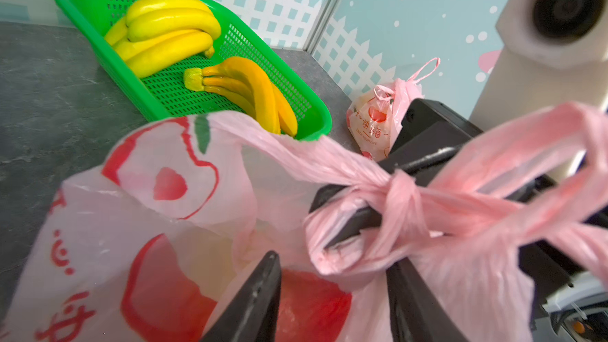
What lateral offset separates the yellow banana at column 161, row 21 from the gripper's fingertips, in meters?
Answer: Left: 0.263 m
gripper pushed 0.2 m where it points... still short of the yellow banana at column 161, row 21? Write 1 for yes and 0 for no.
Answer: 1
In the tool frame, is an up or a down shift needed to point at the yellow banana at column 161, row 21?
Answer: Up
